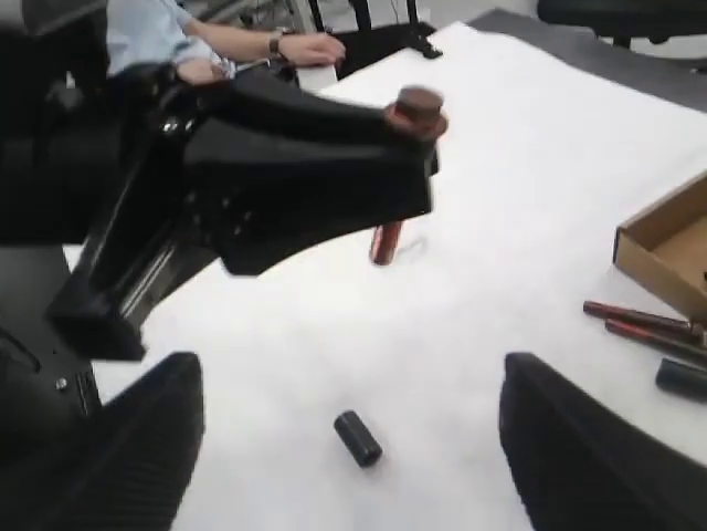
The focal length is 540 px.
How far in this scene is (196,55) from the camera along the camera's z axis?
1089 mm

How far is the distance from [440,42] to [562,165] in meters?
0.318

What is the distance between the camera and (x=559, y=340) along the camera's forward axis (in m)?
0.380

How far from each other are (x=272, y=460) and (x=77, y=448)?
306 mm

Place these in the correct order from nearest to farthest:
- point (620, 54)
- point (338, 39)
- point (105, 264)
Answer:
point (105, 264) → point (620, 54) → point (338, 39)

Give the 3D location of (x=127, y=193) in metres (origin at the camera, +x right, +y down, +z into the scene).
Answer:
(-0.067, -0.014, 0.160)

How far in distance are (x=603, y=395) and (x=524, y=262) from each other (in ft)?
0.404

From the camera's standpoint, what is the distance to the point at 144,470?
0.089 metres

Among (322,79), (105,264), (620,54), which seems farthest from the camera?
(322,79)

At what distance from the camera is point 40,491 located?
2.63 inches

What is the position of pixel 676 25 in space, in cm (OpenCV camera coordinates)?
(76.8, -51.1, 130.5)

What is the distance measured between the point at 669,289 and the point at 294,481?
0.281m

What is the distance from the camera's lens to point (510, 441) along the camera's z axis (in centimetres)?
11.4

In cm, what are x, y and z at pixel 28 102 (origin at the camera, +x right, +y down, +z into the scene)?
(-11.2, -4.7, 18.7)

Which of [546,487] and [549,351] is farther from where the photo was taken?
[549,351]

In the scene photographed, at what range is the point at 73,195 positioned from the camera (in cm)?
18.4

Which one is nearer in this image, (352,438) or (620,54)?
(352,438)

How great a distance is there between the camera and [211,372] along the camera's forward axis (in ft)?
1.389

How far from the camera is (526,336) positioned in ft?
1.269

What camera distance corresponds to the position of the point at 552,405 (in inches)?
3.74

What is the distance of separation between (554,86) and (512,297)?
1.011ft

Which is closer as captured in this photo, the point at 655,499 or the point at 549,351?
the point at 655,499

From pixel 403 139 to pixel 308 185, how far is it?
0.107 feet
